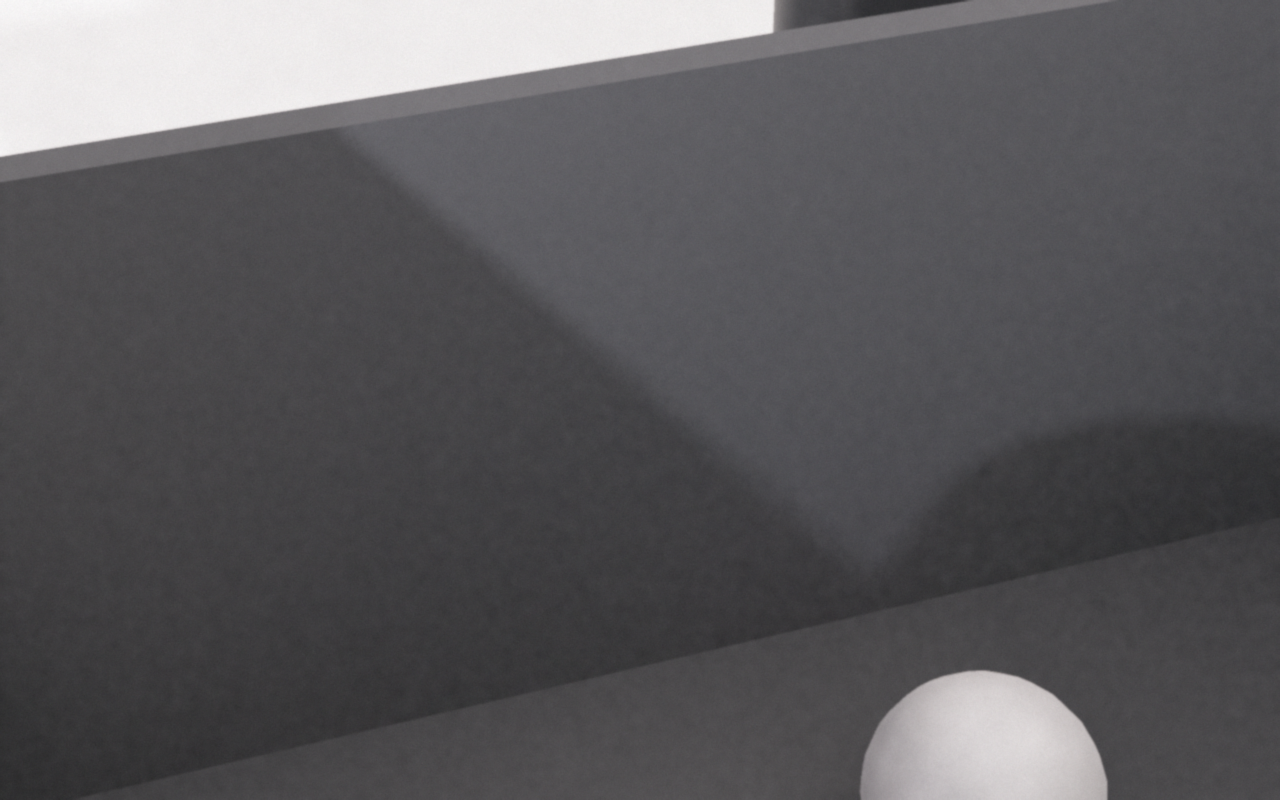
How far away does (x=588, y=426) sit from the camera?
471 mm

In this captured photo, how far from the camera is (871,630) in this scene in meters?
0.557

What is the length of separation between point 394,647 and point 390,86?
0.550 metres

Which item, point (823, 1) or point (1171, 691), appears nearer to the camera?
point (823, 1)

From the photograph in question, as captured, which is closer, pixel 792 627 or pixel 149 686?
pixel 149 686

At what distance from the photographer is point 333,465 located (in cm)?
45.4

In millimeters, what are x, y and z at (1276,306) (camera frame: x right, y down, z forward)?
(194, -28, 519)

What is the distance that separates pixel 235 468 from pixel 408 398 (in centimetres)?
4.9

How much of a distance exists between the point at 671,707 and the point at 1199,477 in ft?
0.628

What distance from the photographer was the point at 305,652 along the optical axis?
0.498 meters

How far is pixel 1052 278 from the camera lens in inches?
19.05

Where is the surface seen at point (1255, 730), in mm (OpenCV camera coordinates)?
(190, 102, 525)

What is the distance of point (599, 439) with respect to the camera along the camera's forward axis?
1.559 ft

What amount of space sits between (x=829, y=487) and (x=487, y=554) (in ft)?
0.346

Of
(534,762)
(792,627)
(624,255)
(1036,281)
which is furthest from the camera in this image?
(792,627)

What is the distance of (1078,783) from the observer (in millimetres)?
445

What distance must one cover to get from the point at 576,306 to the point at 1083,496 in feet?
0.667

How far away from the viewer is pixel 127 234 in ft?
1.280

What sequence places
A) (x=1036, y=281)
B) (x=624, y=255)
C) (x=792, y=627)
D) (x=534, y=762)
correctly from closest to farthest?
(x=624, y=255)
(x=1036, y=281)
(x=534, y=762)
(x=792, y=627)

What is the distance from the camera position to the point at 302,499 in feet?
1.504

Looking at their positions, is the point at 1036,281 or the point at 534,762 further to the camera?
the point at 534,762

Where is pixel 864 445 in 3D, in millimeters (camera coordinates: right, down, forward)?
(67, 14, 508)

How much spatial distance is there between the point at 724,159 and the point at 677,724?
19.2cm
